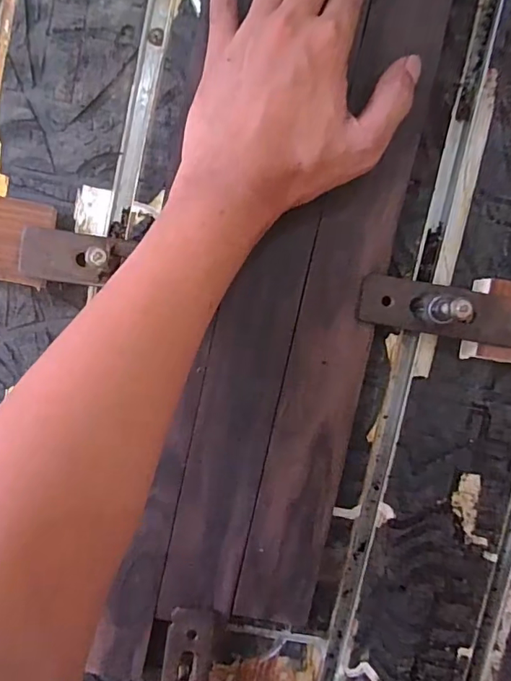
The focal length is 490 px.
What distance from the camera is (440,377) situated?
0.341 meters

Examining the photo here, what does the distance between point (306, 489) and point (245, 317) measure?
0.116 m

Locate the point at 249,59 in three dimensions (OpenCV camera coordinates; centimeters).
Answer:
(-0.5, -14.5, 26.3)

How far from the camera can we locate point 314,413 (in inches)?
12.44

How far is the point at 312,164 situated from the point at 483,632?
336 millimetres

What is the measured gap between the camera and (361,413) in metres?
0.334

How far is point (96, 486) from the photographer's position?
179 mm

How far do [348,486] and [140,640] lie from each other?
17.1 centimetres

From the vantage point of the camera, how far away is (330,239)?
0.314 metres

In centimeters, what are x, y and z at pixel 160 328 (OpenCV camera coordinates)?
(-4.3, -0.5, 21.3)

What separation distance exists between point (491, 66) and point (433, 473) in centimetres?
26.2

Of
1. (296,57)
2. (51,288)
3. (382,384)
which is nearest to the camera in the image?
(296,57)

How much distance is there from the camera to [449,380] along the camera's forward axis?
342 millimetres

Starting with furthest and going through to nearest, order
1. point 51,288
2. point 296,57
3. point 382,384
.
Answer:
point 382,384 → point 51,288 → point 296,57

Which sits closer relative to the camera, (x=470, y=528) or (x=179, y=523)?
(x=179, y=523)

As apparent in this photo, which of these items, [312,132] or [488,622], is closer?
[312,132]

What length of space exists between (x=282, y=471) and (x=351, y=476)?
0.171 ft

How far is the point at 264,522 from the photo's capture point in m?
0.316

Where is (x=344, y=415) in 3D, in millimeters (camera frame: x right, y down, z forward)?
(54, 48, 319)

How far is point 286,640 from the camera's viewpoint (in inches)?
13.04

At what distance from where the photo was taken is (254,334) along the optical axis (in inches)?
12.19

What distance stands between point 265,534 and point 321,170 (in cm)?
22.2

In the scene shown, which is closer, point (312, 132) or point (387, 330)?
point (312, 132)
